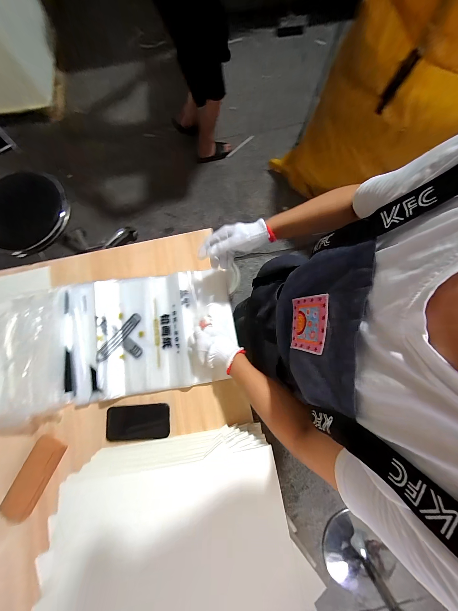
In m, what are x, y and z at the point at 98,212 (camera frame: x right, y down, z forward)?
(-1.000, -0.713, 1.689)

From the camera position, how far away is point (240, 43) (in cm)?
186.3

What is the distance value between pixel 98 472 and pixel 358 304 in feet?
1.68

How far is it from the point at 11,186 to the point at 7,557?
46.49 inches

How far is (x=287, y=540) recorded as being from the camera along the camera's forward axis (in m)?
0.36

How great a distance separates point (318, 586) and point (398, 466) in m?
0.35

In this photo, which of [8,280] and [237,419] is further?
[8,280]

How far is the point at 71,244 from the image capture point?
1205mm

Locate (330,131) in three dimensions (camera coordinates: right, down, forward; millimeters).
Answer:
(541, -933, 1178)

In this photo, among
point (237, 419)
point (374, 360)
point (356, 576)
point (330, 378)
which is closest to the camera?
point (374, 360)

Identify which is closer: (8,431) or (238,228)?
(238,228)

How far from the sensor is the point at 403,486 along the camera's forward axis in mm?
175

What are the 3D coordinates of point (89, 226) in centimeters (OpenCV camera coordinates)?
(-107.5, -60.8, 170.1)

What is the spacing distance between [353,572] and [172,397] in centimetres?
154.1

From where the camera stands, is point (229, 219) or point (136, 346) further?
point (229, 219)

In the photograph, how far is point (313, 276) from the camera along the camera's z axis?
0.31 meters

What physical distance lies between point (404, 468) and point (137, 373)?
0.53 meters

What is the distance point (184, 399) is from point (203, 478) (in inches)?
7.54

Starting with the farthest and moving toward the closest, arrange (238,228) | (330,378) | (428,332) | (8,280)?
(8,280), (238,228), (330,378), (428,332)

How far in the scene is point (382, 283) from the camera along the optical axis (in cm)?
22.6

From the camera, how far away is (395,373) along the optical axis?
194 millimetres

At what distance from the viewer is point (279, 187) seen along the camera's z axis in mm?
1563

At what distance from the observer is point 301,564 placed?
1.170 ft
